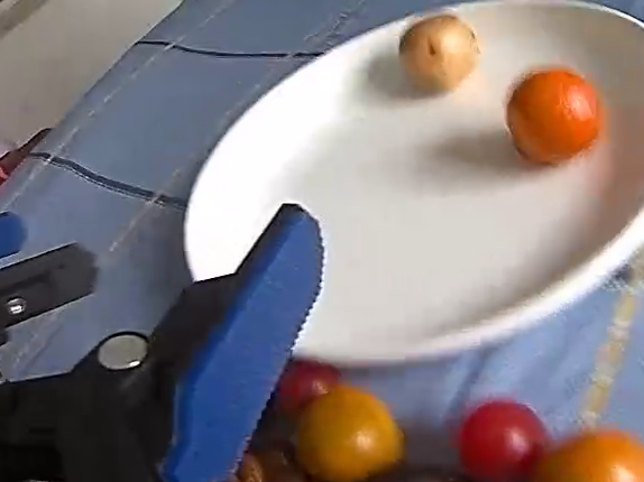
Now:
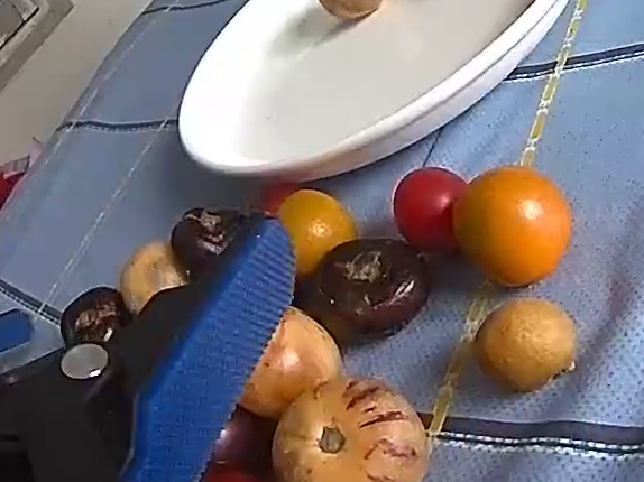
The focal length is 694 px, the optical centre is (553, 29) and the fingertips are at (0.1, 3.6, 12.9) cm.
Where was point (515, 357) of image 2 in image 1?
out of view
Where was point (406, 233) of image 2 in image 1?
[469, 468]
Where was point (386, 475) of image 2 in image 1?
out of view
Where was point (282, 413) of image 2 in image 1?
out of view
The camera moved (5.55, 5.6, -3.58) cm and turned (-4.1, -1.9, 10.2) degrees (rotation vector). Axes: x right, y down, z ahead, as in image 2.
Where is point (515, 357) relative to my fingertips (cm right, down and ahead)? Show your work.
In image 1: out of view, so can't triangulate
Estimated depth ≈ 17.5 cm
Right of the camera ≈ -1.0 cm
Down from the camera ≈ 9.0 cm
Offset = (right, down, depth) − fingertips = (-1.0, 9.0, 17.5) − (0.1, 3.6, 12.9) = (-1.1, 5.4, 4.6) cm
Between the fingers? no
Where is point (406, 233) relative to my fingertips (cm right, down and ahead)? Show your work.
In image 1: (469, 468)
Lens distortion: too large to triangulate
Estimated depth ≈ 23.3 cm
Right of the camera ≈ -5.2 cm
Down from the camera ≈ 7.2 cm
Offset = (right, down, depth) − fingertips = (-5.2, 7.2, 23.3) − (0.1, 3.6, 12.9) = (-5.3, 3.6, 10.4) cm
Between the fingers? no
